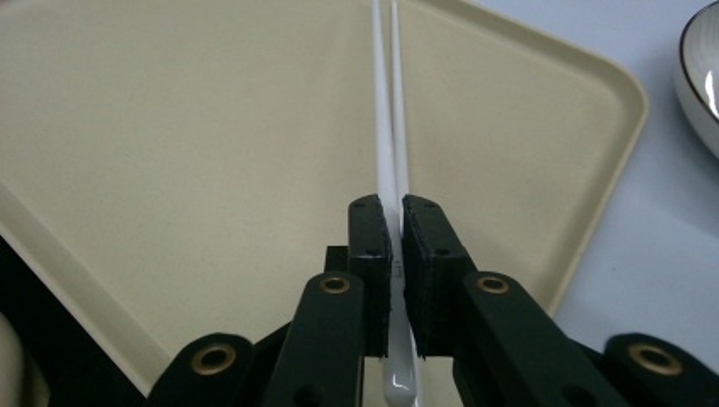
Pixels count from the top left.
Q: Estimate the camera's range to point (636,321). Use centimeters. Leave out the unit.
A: 14.4
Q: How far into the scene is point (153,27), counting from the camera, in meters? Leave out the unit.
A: 0.238
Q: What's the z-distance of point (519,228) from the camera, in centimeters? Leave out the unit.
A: 16.4
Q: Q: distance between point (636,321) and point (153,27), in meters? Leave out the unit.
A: 0.307
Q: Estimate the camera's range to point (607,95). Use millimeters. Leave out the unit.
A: 206
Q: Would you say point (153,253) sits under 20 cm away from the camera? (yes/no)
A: Yes.
